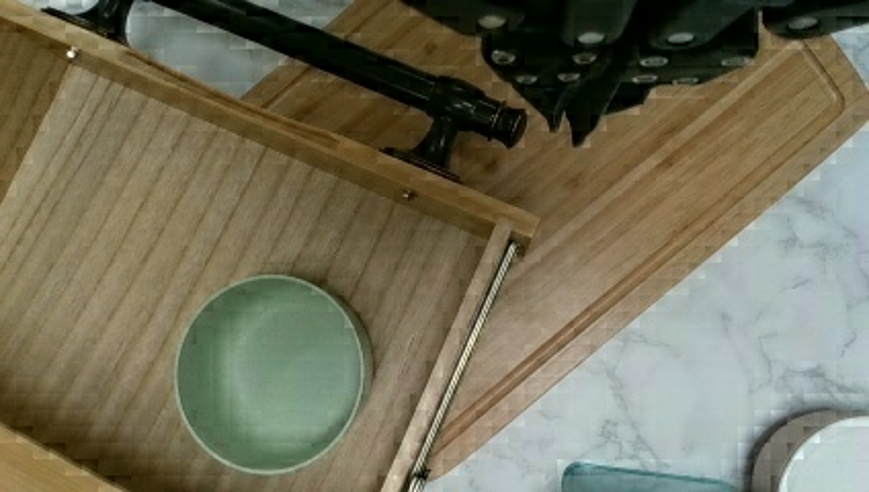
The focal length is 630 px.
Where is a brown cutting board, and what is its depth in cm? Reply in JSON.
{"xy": [656, 206], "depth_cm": 42.6}
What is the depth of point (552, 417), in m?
0.430
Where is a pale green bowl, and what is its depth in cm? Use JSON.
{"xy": [271, 372], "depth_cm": 41.5}
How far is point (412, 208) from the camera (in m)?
0.416
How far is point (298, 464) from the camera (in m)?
0.364
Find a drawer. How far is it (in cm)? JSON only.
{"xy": [123, 193], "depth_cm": 44.2}
